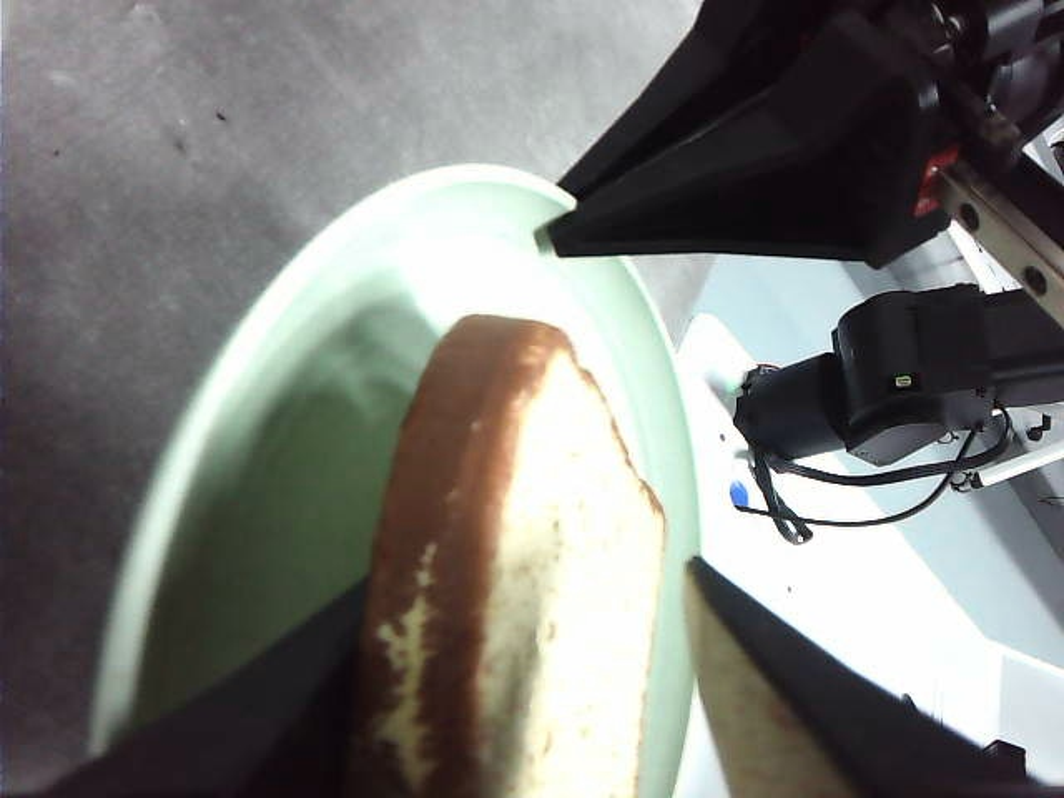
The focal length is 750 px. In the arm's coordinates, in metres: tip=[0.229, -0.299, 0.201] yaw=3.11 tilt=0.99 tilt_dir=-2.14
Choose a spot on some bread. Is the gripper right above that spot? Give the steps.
Bread: pixel (516, 564)
Where the gripper would land: (550, 581)
Gap right in the image ≈ -0.022 m
Gap up in the image ≈ -0.005 m (measured in the arm's xy plane; from this camera angle, the point appears above the landing spot)
Image right, in the arm's axes = (cos(yaw), sin(yaw)) = (cos(3.11), sin(3.11)) = (-1.000, 0.032)
Image up, in the arm's axes = (-sin(yaw), cos(yaw)) = (-0.032, -1.000)
Move = gap right · image right + gap up · image up = -0.022 · (-1.000, 0.032) + (-0.005) · (-0.032, -1.000) = (0.022, 0.004) m
Target = tip + move = (0.229, -0.299) + (0.022, 0.004) = (0.251, -0.295) m
Length of the move = √(0.022² + 0.004²) = 0.022 m
Lined up (within 0.02 m)? 0.022 ≥ 0.02, so no
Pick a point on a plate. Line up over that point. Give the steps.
Plate: pixel (315, 448)
Where the gripper would land: (550, 581)
Gap right in the image ≈ -0.032 m
Gap up in the image ≈ 0.025 m
Image right, in the arm's axes = (cos(yaw), sin(yaw)) = (cos(3.11), sin(3.11)) = (-1.000, 0.032)
Image up, in the arm's axes = (-sin(yaw), cos(yaw)) = (-0.032, -1.000)
Move = gap right · image right + gap up · image up = -0.032 · (-1.000, 0.032) + 0.025 · (-0.032, -1.000) = (0.031, -0.026) m
Target = tip + move = (0.229, -0.299) + (0.031, -0.026) = (0.260, -0.325) m
Length of the move = √(0.031² + (-0.026)²) = 0.040 m
Already lined up (within 0.02 m)? 0.040 ≥ 0.02, so no
